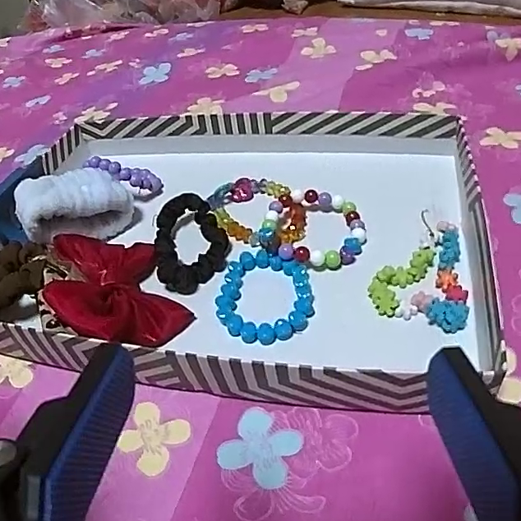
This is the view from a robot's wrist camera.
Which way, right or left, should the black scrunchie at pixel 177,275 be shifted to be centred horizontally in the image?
right
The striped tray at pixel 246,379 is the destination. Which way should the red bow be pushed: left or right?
right
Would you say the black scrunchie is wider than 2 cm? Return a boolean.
True
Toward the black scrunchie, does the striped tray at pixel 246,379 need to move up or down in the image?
up
